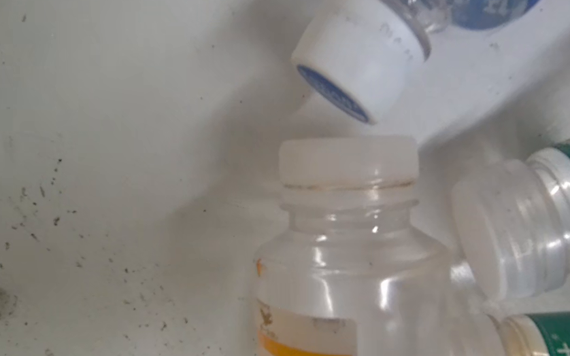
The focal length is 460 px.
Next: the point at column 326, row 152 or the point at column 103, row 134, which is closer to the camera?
point at column 326, row 152
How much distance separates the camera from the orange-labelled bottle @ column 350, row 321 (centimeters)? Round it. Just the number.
11
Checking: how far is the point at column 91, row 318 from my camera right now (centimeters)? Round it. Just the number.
16
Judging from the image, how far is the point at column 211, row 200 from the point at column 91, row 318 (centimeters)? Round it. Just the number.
6
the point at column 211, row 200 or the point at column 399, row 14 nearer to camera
point at column 399, row 14
